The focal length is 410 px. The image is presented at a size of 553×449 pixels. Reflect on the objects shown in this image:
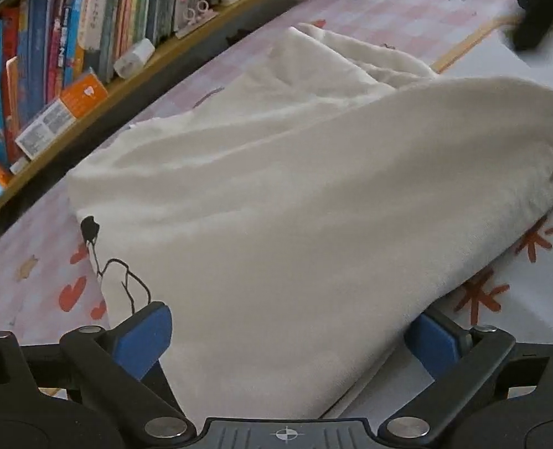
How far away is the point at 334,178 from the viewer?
0.199m

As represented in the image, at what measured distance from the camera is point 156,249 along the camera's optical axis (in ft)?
0.796

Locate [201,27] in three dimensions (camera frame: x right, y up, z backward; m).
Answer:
(-0.104, 0.265, -0.507)

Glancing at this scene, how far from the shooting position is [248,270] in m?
0.201

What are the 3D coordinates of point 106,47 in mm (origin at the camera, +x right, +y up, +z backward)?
(-252, 257, -529)

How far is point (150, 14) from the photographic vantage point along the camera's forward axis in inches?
20.52

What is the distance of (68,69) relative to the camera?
510 millimetres

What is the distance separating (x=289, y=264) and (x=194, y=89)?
0.338 m

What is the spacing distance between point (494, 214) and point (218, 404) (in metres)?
0.140

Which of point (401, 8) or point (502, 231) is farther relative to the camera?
point (401, 8)

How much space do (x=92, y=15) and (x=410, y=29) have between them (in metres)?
0.445

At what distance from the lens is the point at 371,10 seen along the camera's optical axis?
1.257ft

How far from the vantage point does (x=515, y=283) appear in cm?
14.6

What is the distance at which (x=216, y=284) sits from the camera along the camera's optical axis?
207mm

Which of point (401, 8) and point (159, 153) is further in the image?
point (401, 8)

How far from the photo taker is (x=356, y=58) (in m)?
0.285

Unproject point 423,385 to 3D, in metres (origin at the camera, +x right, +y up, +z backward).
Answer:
(0.054, -0.061, -0.139)

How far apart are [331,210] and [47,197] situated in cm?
44.0

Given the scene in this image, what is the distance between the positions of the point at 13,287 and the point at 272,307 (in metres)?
0.335

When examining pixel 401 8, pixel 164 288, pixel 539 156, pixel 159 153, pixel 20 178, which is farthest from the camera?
pixel 20 178

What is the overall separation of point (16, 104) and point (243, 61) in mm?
348

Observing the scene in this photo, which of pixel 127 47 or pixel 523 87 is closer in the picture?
pixel 523 87

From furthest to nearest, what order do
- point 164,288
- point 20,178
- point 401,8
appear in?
point 20,178 > point 401,8 > point 164,288
